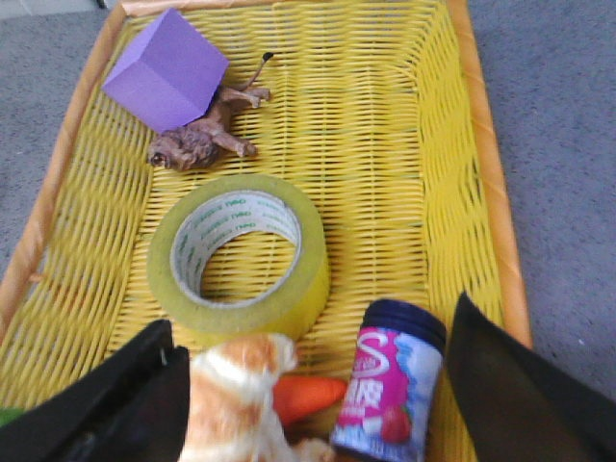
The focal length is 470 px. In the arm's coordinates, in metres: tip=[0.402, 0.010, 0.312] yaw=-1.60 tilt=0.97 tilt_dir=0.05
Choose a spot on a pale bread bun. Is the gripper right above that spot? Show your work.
Pale bread bun: pixel (235, 395)
Spot straight below the gripper: (352, 450)
Gap right in the image: about -0.049 m
Gap up in the image: about 0.019 m
Image right, in the arm's axes = (cos(yaw), sin(yaw)) = (cos(-1.60), sin(-1.60)) = (-0.029, -1.000)
Image up, in the arm's axes = (-sin(yaw), cos(yaw)) = (1.000, -0.029)
Move = gap right * image right + gap up * image up = -0.049 * (-0.029, -1.000) + 0.019 * (1.000, -0.029) = (0.020, 0.048) m
Goal = tip + move = (0.402, 0.010) + (0.020, 0.048) = (0.422, 0.058) m
Distance to move = sqrt(0.020^2 + 0.048^2) = 0.052 m
Lined up (within 0.02 m)? 0.052 >= 0.02, so no
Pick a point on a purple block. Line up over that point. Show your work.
Purple block: pixel (166, 68)
Spot straight below the gripper: (352, 450)
Gap right in the image: about -0.113 m
Gap up in the image: about 0.242 m
Image right, in the arm's axes = (cos(yaw), sin(yaw)) = (cos(-1.60), sin(-1.60)) = (-0.029, -1.000)
Image up, in the arm's axes = (-sin(yaw), cos(yaw)) = (1.000, -0.029)
Move = gap right * image right + gap up * image up = -0.113 * (-0.029, -1.000) + 0.242 * (1.000, -0.029) = (0.245, 0.106) m
Goal = tip + move = (0.402, 0.010) + (0.245, 0.106) = (0.647, 0.116) m
Distance to move = sqrt(0.245^2 + 0.106^2) = 0.267 m
Lined up to begin with (within 0.02 m)? 0.267 >= 0.02, so no
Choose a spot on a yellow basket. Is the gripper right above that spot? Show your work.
Yellow basket: pixel (404, 125)
Spot straight below the gripper: (352, 450)
Gap right in the image: about 0.055 m
Gap up in the image: about 0.237 m
Image right, in the arm's axes = (cos(yaw), sin(yaw)) = (cos(-1.60), sin(-1.60)) = (-0.029, -1.000)
Image up, in the arm's axes = (-sin(yaw), cos(yaw)) = (1.000, -0.029)
Move = gap right * image right + gap up * image up = 0.055 * (-0.029, -1.000) + 0.237 * (1.000, -0.029) = (0.235, -0.062) m
Goal = tip + move = (0.402, 0.010) + (0.235, -0.062) = (0.637, -0.052) m
Distance to move = sqrt(0.235^2 + (-0.062)^2) = 0.243 m
Lined up (within 0.02 m)? 0.243 >= 0.02, so no
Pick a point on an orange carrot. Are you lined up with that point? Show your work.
Orange carrot: pixel (309, 395)
Spot straight below the gripper: (352, 450)
Gap right in the image: about -0.023 m
Gap up in the image: about 0.032 m
Image right, in the arm's axes = (cos(yaw), sin(yaw)) = (cos(-1.60), sin(-1.60)) = (-0.029, -1.000)
Image up, in the arm's axes = (-sin(yaw), cos(yaw)) = (1.000, -0.029)
Move = gap right * image right + gap up * image up = -0.023 * (-0.029, -1.000) + 0.032 * (1.000, -0.029) = (0.033, 0.022) m
Goal = tip + move = (0.402, 0.010) + (0.033, 0.022) = (0.435, 0.032) m
Distance to move = sqrt(0.033^2 + 0.022^2) = 0.040 m
Lined up (within 0.02 m)? 0.040 >= 0.02, so no
